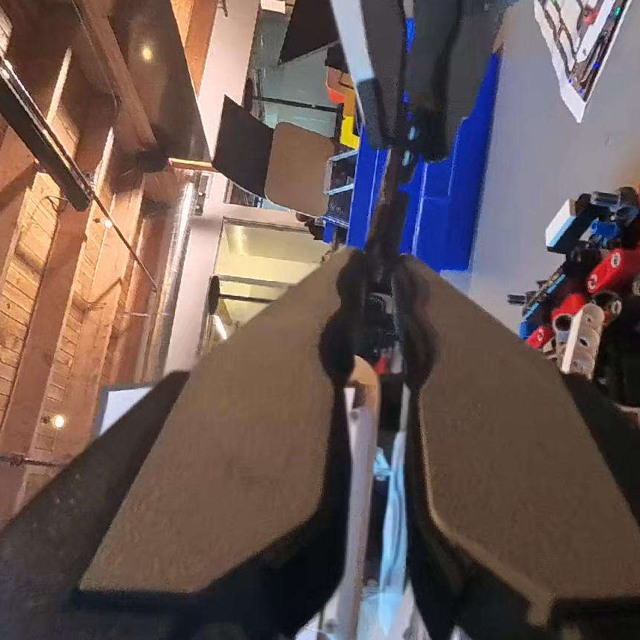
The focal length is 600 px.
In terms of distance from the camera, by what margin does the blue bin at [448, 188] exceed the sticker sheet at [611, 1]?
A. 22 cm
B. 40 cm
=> A
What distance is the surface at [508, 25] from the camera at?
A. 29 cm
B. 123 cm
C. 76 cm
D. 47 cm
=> D
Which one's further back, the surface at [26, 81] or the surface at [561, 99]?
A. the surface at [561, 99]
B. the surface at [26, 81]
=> B
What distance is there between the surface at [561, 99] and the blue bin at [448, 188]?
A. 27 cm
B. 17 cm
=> B
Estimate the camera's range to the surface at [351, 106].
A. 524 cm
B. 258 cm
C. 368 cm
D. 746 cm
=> B
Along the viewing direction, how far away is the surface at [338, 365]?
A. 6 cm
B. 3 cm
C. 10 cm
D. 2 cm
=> C
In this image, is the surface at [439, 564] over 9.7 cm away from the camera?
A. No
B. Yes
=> A
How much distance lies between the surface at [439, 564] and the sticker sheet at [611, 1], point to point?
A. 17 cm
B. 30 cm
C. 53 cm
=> B
